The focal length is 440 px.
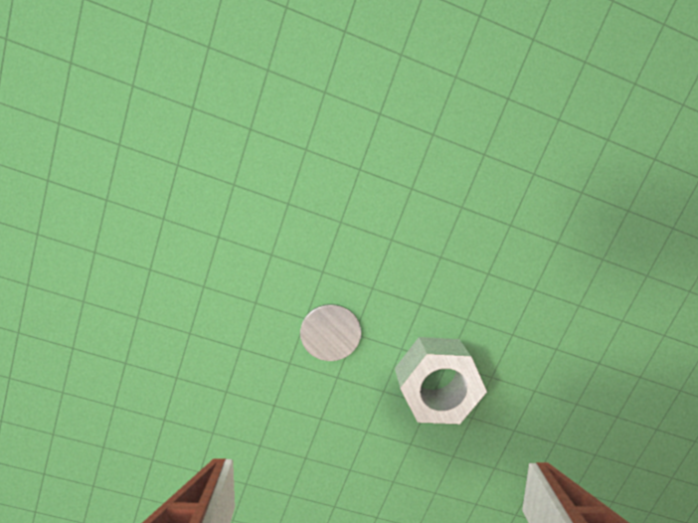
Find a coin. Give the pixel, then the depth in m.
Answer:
(330,332), 0.155 m

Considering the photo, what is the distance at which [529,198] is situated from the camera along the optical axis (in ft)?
0.483

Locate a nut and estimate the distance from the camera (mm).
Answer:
(446, 397), 159 mm

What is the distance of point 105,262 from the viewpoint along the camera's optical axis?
5.77 inches

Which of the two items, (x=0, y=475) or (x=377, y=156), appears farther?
(x=0, y=475)

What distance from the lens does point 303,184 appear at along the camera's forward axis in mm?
143

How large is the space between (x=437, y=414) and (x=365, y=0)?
133 millimetres

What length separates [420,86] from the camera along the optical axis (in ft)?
0.448

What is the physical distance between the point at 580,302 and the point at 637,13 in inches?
3.67

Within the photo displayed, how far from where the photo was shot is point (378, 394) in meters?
0.164

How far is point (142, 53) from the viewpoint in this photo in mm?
131

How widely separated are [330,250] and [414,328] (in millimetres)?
41

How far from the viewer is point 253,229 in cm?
14.6

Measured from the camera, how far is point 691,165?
14.7 centimetres

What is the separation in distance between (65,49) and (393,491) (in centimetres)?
18.9

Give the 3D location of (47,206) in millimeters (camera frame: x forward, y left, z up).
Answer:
(141, 95, 17)

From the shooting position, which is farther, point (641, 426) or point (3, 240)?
point (641, 426)

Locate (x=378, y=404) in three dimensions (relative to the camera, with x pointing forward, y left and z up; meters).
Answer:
(0.165, -0.011, -0.053)

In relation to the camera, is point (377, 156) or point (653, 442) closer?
point (377, 156)
